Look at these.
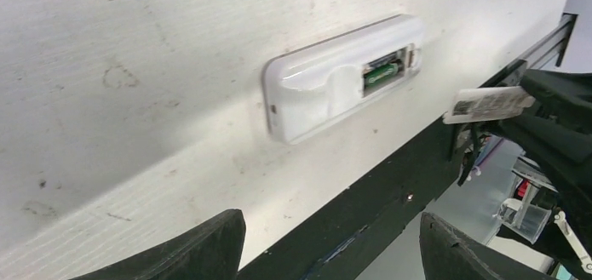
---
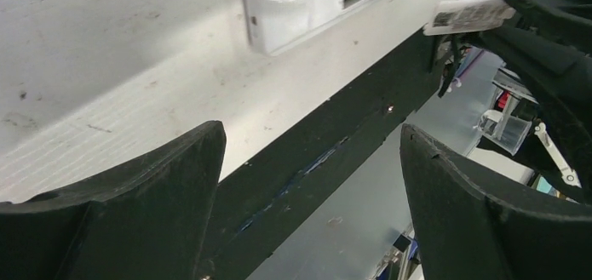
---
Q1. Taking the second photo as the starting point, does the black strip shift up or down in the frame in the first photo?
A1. down

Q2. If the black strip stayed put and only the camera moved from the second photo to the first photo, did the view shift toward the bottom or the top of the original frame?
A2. the top

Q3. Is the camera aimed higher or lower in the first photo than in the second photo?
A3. higher

